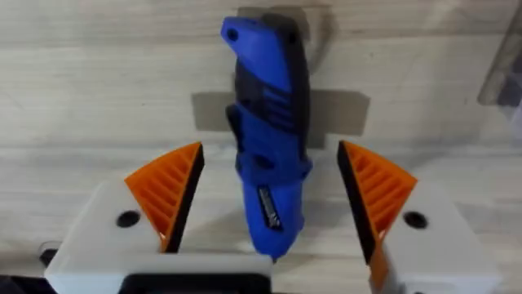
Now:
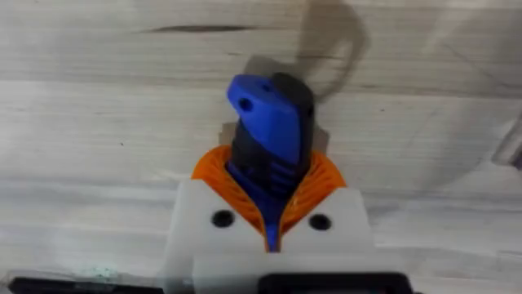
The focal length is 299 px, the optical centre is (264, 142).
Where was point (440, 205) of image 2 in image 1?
[436, 151]
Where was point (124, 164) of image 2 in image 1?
[146, 123]
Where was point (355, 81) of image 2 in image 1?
[343, 27]
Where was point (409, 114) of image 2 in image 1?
[395, 57]
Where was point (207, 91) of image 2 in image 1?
[215, 47]
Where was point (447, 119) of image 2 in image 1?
[431, 60]
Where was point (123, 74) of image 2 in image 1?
[145, 36]
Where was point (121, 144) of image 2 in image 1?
[144, 103]
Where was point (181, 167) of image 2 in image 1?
[195, 123]
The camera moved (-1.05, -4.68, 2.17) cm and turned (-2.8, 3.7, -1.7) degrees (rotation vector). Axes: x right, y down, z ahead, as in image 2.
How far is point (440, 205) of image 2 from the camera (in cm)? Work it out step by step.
In image 1: (436, 151)
Lens distortion: small
With the camera's turn undone = (436, 151) rotated by (2.8, -3.7, 1.7) degrees = (411, 141)
Shift in y = 141 - 205 = -64 px
Pixels from centre = 141 - 142 = -1 px
Depth = (focal length * move down - pixels from centre * move ahead) / shift = (299 * (-4.68) - (-1) * 2.17) / (-64) = (-1399.32 - (-2.17)) / (-64) = -1397.15 / (-64) = 21.8 cm
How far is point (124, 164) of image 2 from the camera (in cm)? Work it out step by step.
In image 1: (146, 123)
Lens distortion: small
With the camera's turn undone = (146, 123) rotated by (2.8, -3.7, 1.7) degrees = (123, 104)
Shift in y = 104 - 164 = -60 px
Pixels from centre = 104 - 142 = -38 px
Depth = (focal length * move down - pixels from centre * move ahead) / shift = (299 * (-4.68) - (-38) * 2.17) / (-60) = (-1399.32 - (-82.46)) / (-60) = -1316.86 / (-60) = 21.9 cm
